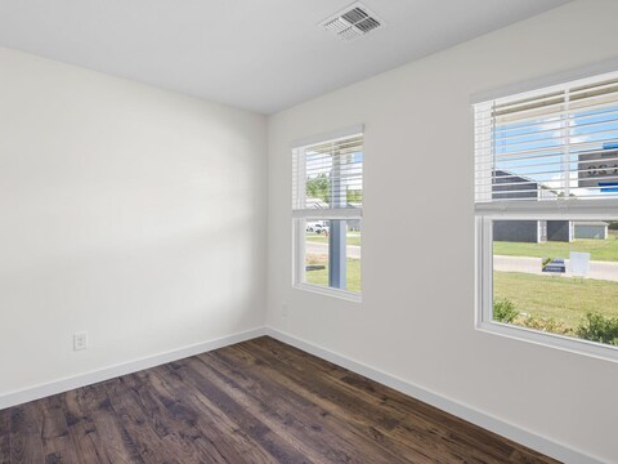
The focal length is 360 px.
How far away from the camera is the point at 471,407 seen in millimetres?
2315

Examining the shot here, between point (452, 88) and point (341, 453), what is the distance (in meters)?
2.38

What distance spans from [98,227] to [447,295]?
2681 mm

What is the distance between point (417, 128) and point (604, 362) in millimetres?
1761

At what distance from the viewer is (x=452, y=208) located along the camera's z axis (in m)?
2.41

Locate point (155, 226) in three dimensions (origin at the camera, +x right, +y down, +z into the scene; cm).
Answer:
(-136, -5, 312)

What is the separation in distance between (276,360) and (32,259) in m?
2.09

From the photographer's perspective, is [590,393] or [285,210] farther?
[285,210]

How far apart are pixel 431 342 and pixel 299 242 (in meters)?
1.69

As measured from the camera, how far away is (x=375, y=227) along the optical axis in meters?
2.90

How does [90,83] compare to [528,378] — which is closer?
[528,378]

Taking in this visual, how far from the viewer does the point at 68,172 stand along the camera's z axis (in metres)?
2.65

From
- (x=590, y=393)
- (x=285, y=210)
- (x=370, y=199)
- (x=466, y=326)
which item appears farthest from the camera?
(x=285, y=210)

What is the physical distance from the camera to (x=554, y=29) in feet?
6.55

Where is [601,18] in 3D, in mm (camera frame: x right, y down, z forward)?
(1494, -1088, 1849)

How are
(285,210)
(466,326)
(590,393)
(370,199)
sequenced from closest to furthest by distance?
1. (590,393)
2. (466,326)
3. (370,199)
4. (285,210)

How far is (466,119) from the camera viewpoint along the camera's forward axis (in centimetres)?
234

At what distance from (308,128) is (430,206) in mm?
1536

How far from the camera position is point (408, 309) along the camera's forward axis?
267 centimetres

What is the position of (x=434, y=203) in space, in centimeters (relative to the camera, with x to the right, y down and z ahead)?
(87, -20, 251)

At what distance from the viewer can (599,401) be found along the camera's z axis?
1859 millimetres

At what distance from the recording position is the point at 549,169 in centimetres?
207

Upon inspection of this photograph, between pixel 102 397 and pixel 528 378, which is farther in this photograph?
pixel 102 397
